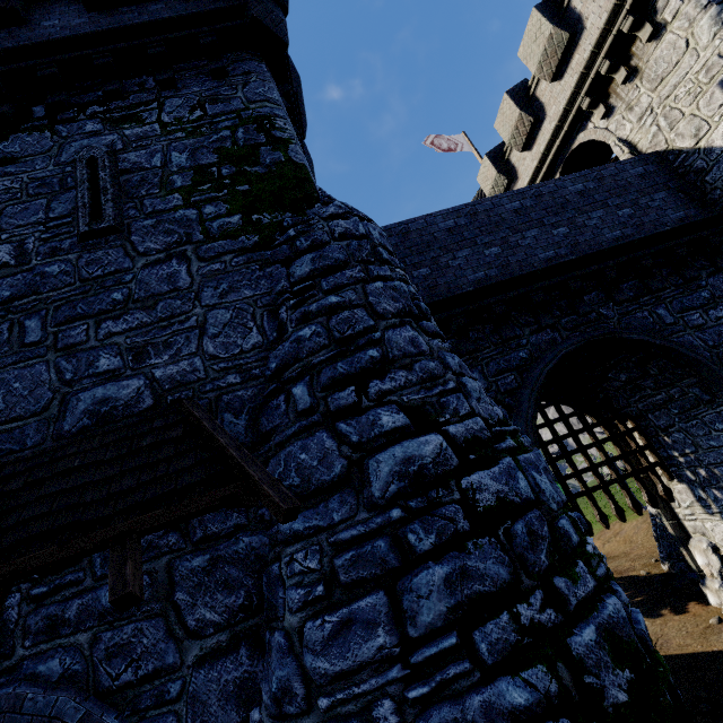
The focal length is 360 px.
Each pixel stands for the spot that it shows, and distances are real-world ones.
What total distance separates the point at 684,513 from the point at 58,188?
1620cm

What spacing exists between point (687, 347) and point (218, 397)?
9706 mm

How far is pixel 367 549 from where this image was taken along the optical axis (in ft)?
10.5

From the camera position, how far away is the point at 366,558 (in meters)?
3.17

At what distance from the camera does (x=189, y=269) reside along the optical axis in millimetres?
5293

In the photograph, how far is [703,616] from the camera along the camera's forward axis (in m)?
9.36

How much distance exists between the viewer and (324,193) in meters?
6.62

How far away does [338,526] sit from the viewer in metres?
3.41

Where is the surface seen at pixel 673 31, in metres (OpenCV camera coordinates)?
(7.76, -8.21, 8.98)

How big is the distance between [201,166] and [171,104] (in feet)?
6.22

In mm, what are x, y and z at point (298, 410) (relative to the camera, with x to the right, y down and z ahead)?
(-707, 554, 4078)

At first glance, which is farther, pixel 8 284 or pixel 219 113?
pixel 219 113

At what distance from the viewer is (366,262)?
207 inches

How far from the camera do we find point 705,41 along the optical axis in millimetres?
8461

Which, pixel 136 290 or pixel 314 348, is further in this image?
pixel 136 290

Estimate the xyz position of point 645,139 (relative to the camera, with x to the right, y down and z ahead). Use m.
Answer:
(8.17, -6.38, 10.39)

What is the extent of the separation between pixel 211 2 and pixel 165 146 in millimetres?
3645

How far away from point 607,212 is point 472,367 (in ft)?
18.3

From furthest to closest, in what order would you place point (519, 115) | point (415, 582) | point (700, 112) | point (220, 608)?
1. point (519, 115)
2. point (700, 112)
3. point (220, 608)
4. point (415, 582)

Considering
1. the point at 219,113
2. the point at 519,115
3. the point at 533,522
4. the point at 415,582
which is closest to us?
the point at 415,582

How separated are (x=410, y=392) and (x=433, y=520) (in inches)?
52.9

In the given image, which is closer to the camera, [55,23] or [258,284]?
[258,284]

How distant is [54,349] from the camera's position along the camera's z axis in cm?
480
